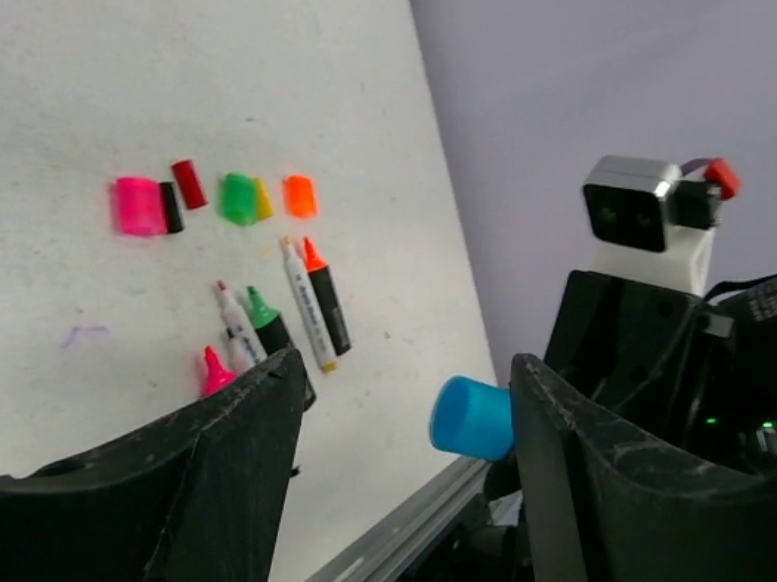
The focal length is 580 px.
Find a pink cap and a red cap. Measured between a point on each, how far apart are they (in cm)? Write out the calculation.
Pink cap: pixel (136, 194), depth ≈ 32.8 cm
Red cap: pixel (192, 191), depth ≈ 37.1 cm
Gap across the image ≈ 1.8 cm
Depth gap = 37.1 - 32.8 = 4.3 cm
Straight-line distance = √(gap across the image² + depth gap²) = √(1.8² + 4.3²) = 4.7 cm
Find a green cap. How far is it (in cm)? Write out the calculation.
Position in the image: (238, 189)
Opposite edges: (240, 175), (240, 223)
Apparent size = 223 - 175 = 48 px
Physical size ≈ 3.5 cm
Distance = focal length · physical size / apparent size = 580 · 3.5 / 48 = 42.3 cm
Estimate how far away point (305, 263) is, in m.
0.464
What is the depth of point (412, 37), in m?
0.817
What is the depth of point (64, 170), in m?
0.302
